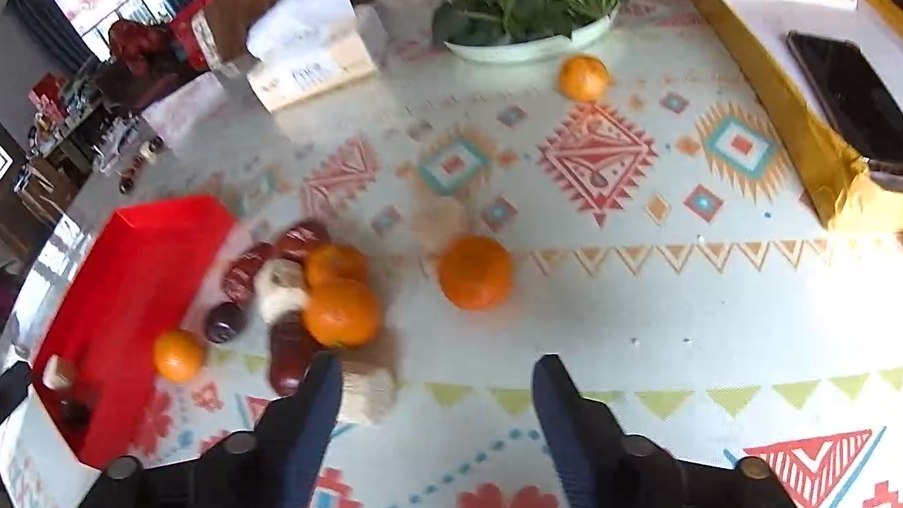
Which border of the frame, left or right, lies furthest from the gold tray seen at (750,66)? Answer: Left
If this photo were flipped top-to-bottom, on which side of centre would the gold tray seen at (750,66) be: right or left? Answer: Right
